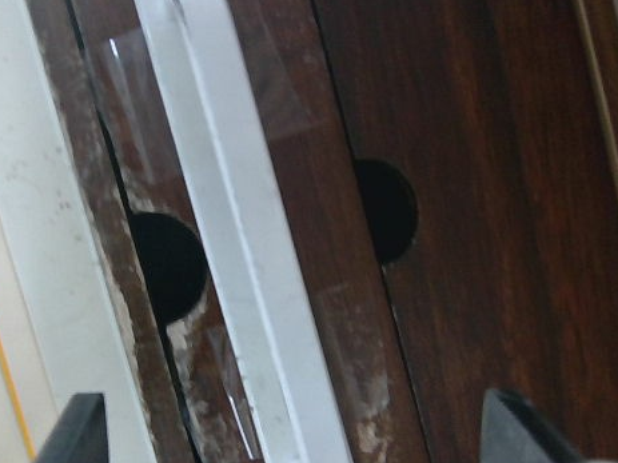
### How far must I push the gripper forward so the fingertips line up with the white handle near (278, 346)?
About 2.5 centimeters, forward only.

